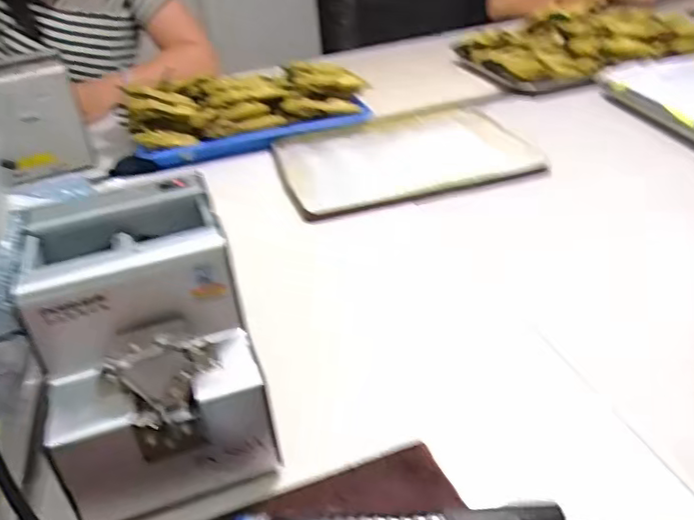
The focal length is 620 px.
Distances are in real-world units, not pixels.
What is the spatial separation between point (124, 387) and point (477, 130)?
0.619m

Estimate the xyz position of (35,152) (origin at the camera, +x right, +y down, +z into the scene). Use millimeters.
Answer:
(-412, -142, 806)

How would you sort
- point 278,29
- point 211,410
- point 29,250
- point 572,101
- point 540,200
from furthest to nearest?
1. point 278,29
2. point 572,101
3. point 540,200
4. point 29,250
5. point 211,410

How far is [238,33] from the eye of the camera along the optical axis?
88.70 inches

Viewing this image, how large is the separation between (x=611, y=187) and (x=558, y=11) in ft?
1.396

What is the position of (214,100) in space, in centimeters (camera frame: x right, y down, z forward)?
(-18.1, -21.9, 84.2)

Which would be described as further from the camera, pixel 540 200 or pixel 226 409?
pixel 540 200

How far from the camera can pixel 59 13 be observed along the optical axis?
1.120m

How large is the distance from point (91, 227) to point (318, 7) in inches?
83.56

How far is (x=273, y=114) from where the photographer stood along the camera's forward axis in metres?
0.847

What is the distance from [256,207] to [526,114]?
411mm

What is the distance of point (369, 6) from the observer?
6.752 ft

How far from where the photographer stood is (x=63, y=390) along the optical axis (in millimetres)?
365

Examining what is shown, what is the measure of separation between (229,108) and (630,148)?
0.502 metres

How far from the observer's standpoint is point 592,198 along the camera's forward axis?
66.9 centimetres

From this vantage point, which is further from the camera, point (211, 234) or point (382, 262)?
point (382, 262)

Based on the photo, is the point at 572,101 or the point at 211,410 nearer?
the point at 211,410

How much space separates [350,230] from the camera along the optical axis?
672mm

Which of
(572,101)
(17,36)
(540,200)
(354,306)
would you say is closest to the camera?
(354,306)

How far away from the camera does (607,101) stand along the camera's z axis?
0.837 m

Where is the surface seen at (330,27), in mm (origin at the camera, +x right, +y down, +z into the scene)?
(-63, -901, 2387)

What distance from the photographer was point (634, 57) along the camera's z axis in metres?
0.926

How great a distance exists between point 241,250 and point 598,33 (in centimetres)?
64.1
